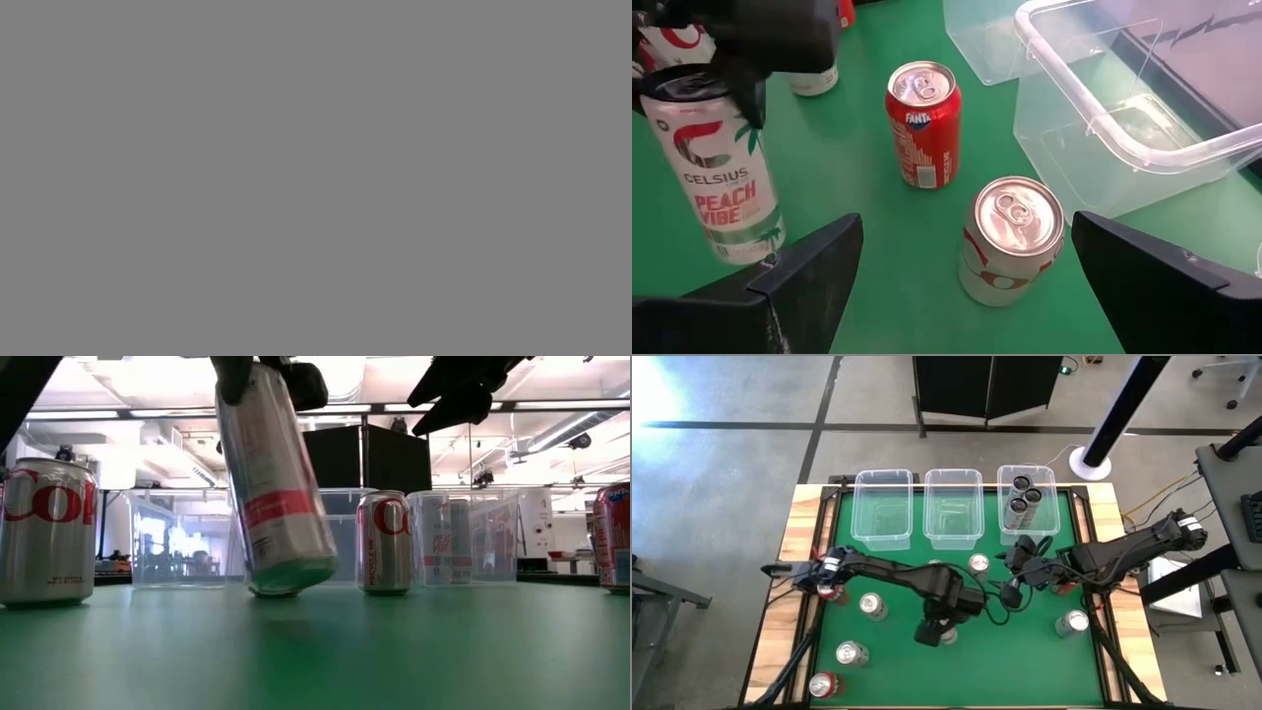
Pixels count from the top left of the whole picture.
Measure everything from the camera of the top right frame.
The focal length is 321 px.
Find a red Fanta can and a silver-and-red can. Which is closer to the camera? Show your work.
Red Fanta can: pixel (923, 122), depth ≈ 25.4 cm
Silver-and-red can: pixel (1011, 241), depth ≈ 18.9 cm
Depths: 18.9 < 25.4
Closer to the camera: silver-and-red can
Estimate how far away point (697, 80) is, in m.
0.179
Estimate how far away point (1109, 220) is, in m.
0.096
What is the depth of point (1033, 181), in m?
0.212
